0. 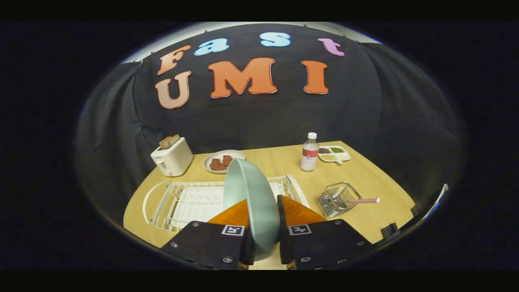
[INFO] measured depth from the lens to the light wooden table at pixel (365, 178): 397 mm
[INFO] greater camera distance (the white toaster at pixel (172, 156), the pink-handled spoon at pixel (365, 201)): the white toaster
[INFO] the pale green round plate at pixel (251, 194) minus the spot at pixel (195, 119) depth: -572 mm
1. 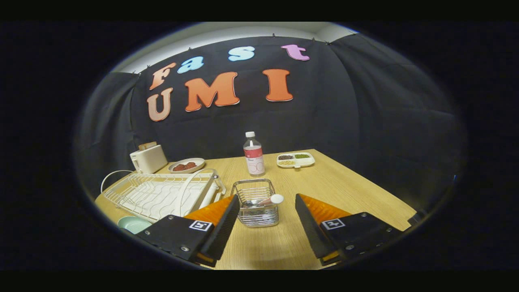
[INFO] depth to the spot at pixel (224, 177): 462 mm
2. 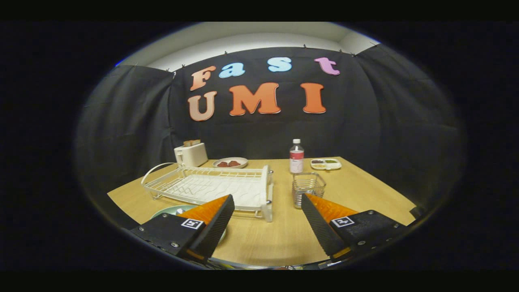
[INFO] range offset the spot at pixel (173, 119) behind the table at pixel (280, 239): 732 mm
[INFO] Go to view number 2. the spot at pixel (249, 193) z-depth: 412 mm
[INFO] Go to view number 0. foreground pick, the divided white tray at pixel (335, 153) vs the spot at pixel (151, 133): the divided white tray at pixel (335, 153)
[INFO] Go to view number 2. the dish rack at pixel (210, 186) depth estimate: 461 mm
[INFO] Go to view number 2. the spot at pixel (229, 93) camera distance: 854 mm
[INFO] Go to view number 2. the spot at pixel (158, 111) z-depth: 872 mm
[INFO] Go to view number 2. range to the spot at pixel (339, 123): 743 mm
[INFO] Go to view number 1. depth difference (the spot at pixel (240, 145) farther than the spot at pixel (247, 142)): 305 mm
